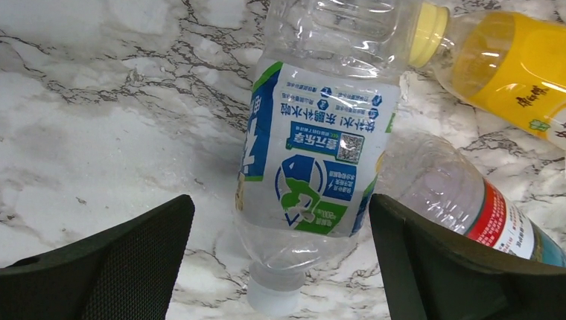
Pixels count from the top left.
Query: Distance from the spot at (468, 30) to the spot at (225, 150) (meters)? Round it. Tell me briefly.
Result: The spot at (225, 150) and the spot at (468, 30) sit about 0.15 meters from each other.
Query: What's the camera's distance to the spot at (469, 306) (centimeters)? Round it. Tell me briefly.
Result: In this image, the depth of the spot at (469, 306) is roughly 7 centimeters.
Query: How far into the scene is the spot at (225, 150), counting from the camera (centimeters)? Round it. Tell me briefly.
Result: From where the picture was taken, the spot at (225, 150) is about 20 centimeters away.
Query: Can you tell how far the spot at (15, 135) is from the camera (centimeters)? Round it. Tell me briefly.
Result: From where the picture was taken, the spot at (15, 135) is about 18 centimeters away.
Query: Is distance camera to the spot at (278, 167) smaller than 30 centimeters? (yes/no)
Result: yes
